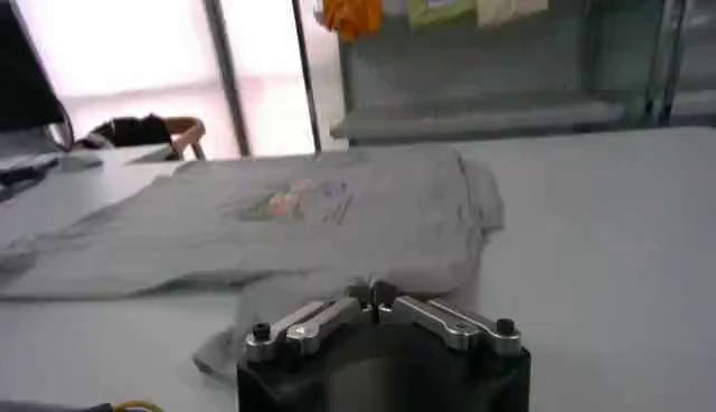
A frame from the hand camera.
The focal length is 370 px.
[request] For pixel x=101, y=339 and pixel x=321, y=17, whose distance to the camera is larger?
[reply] pixel x=321, y=17
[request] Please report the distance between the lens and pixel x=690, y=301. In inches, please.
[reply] 10.0
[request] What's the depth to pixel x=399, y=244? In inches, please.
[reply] 14.6
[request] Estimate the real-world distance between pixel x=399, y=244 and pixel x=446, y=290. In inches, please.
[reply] 3.5
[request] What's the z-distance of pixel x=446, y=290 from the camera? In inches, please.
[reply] 11.5
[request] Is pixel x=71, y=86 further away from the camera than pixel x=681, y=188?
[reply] yes
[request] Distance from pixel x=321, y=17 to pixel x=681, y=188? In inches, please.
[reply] 42.4
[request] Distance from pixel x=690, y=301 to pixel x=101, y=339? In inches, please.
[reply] 17.3
